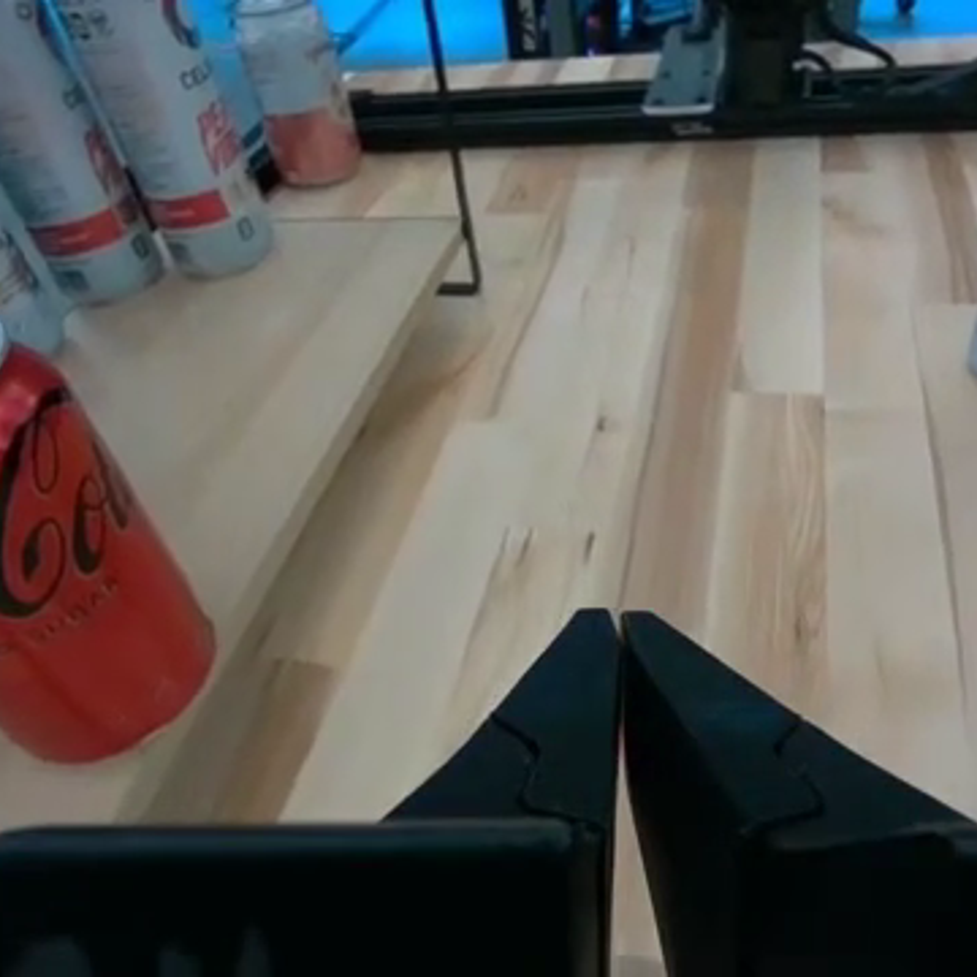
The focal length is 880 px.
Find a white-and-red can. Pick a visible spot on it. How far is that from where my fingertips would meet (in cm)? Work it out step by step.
Where the fingertips would meet: at (613, 651), depth ≈ 11.0 cm
White-and-red can: at (128, 77), depth ≈ 40.3 cm
Forward = object depth - fingertip depth = 40.3 - 11.0 = 29.3 cm
Right of the fingertips ≈ -19.7 cm
Down from the fingertips ≈ -21.4 cm
Total distance = sqrt(forward^2 + right^2 + down^2) = sqrt(29.3^2 + (-19.7)^2 + (-21.4)^2) = 41.3 cm
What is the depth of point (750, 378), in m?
0.43
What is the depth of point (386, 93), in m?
0.74
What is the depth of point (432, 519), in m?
0.39
